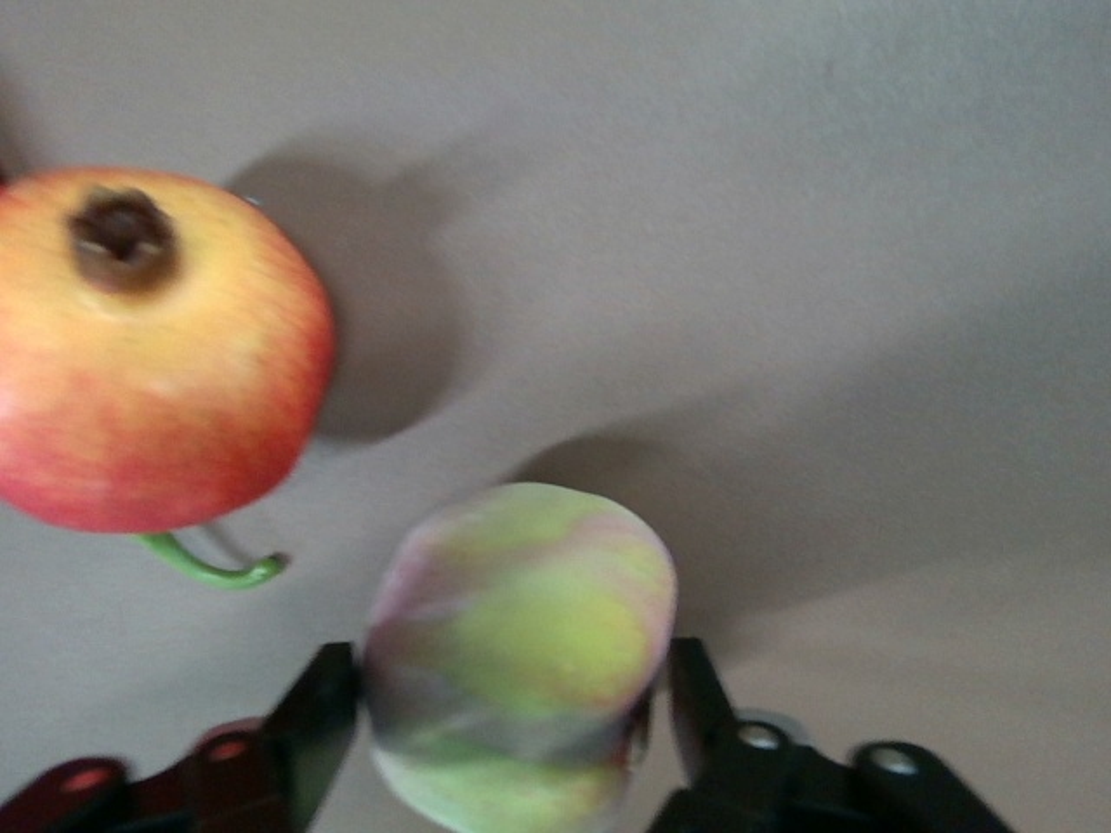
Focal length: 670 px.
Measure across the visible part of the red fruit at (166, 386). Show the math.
Physical span ≈ 7.0 cm
Endpoints: (166, 174), (166, 528)
Apparent span = 528 - 174 = 354 px
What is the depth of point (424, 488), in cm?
18.5
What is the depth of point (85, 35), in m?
0.165
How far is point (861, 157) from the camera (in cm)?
14.7
